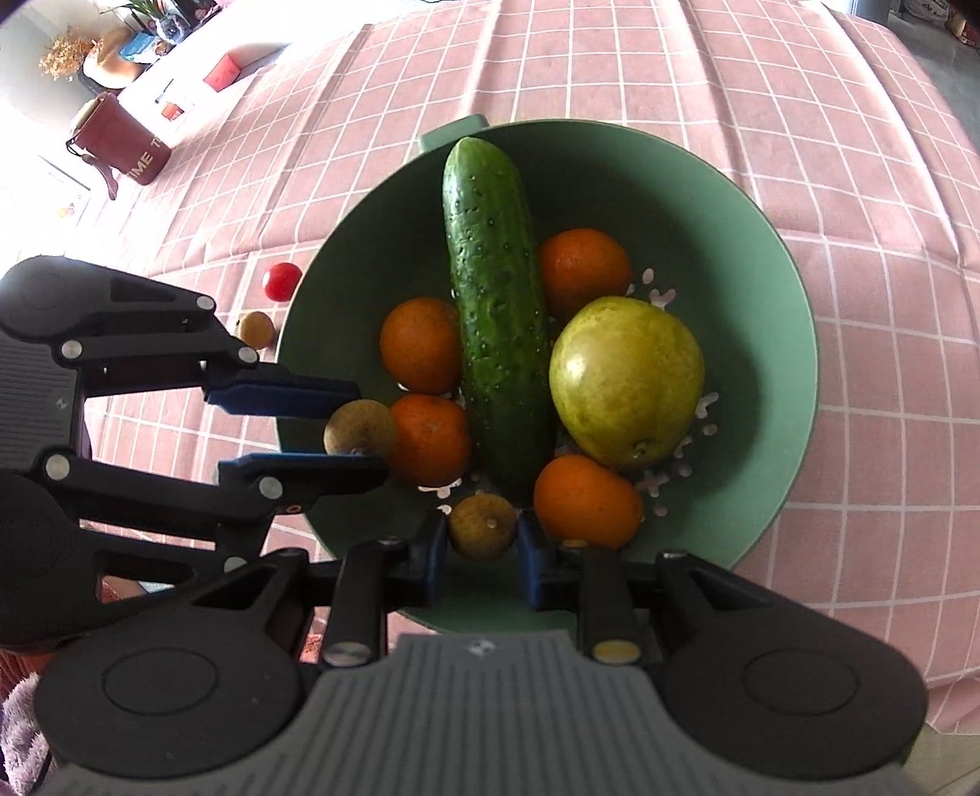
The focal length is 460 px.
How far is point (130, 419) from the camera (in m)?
0.335
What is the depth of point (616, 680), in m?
0.048
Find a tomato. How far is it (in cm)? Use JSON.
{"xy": [280, 280], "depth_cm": 27.6}
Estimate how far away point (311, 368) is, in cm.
18.7
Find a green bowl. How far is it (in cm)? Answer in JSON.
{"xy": [682, 222], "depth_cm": 16.8}
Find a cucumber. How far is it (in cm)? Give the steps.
Location: (495, 269)
Edge pixels: (460, 324), (547, 315)
Size in the image = √((547 − 460)² + (324 − 315)²) = 87 px
Physical size ≈ 3.5 cm
Depth = focal length × physical size ÷ size in the image = 460 × 3.5 ÷ 87 = 18.5 cm
